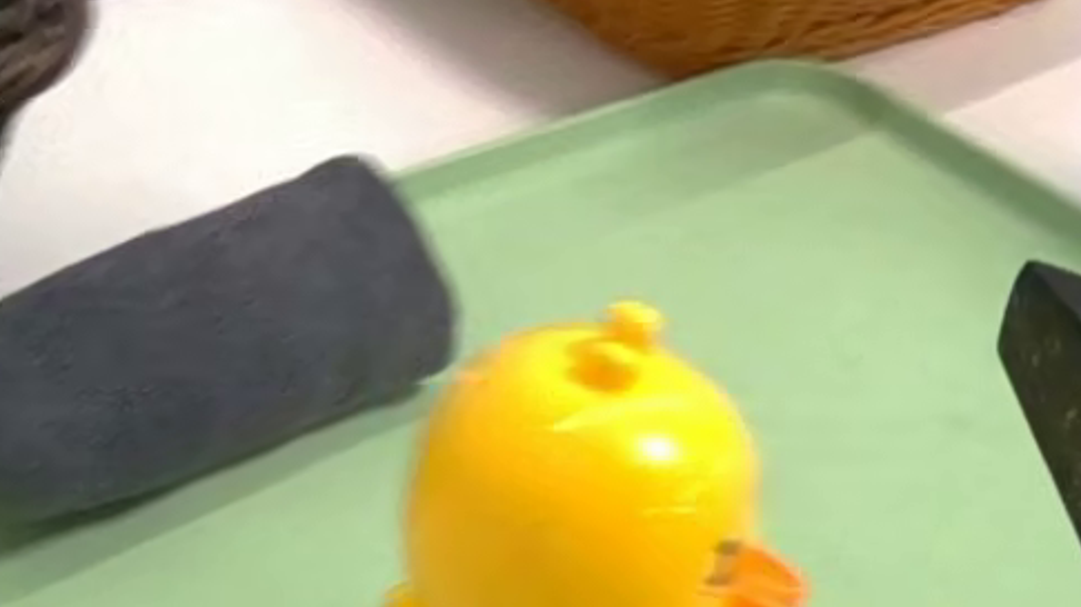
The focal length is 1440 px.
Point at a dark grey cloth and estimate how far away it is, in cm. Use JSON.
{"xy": [254, 323], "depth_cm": 31.9}
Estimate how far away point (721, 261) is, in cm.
42.3
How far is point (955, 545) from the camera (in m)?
0.340
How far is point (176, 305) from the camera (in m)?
0.312
